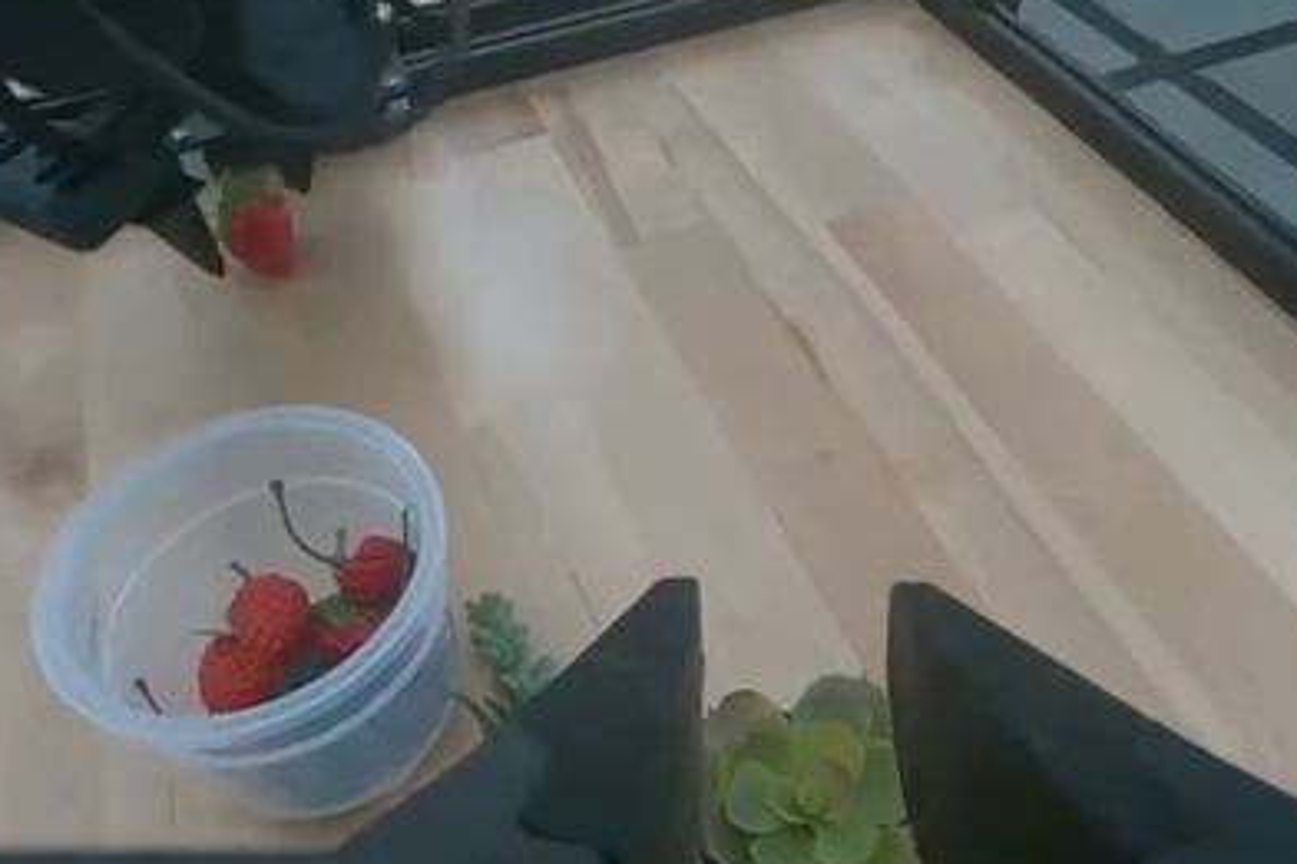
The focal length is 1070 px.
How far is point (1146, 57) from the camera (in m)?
2.42
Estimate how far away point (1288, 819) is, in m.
0.06
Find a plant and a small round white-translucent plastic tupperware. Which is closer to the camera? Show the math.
Plant: pixel (808, 835), depth ≈ 23.4 cm
Small round white-translucent plastic tupperware: pixel (306, 753), depth ≈ 26.7 cm
Compare the depths: 23.4 < 26.7
Closer: plant
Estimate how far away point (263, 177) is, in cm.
53.9
